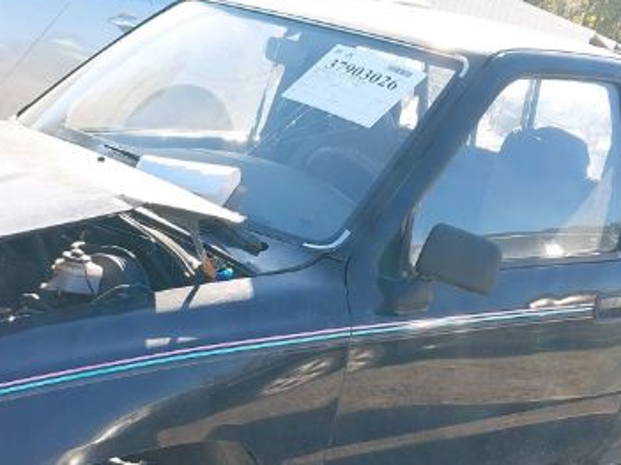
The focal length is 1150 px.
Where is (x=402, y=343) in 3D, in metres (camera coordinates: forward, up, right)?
(3.36, -0.33, 0.27)

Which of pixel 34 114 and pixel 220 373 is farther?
pixel 34 114

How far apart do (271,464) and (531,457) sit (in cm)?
127

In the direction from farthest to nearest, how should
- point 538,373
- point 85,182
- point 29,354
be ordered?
point 538,373
point 85,182
point 29,354

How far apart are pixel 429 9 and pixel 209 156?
3.94 feet

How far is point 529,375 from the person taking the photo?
3824 millimetres

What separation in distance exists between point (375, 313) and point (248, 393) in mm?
487

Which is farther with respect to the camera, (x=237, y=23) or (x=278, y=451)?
(x=237, y=23)

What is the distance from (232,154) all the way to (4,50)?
3027mm

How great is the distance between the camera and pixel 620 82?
4184mm

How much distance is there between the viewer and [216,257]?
3234 millimetres

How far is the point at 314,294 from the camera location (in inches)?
125

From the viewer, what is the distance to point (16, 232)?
106 inches

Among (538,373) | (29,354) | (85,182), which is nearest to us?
(29,354)

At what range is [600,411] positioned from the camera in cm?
419

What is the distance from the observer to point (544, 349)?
3822 mm

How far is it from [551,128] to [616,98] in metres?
0.37

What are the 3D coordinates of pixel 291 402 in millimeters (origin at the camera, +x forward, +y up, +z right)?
(3118, -465, -53)

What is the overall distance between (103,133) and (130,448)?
1.48 meters

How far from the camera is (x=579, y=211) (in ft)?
13.2

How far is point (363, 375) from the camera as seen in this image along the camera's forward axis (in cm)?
329

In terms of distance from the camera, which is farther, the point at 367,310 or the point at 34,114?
the point at 34,114

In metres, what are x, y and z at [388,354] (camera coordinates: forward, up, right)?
(3.34, -0.36, 0.22)
